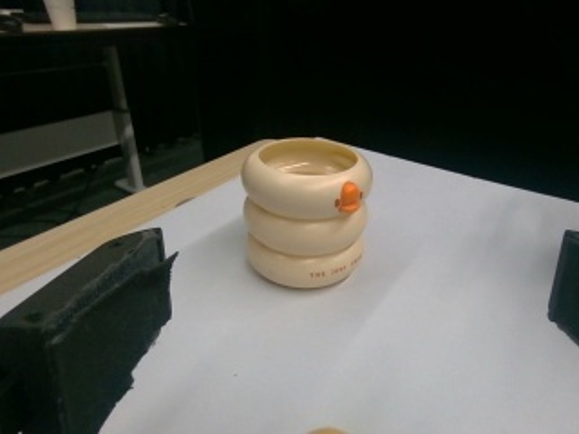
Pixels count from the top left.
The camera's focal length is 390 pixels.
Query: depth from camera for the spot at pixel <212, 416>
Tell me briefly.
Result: Depth: 22.8 cm.
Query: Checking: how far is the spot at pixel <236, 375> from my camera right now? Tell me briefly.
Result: It's roughly 25.3 cm from the lens.
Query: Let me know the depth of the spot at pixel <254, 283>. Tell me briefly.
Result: Its depth is about 32.9 cm.
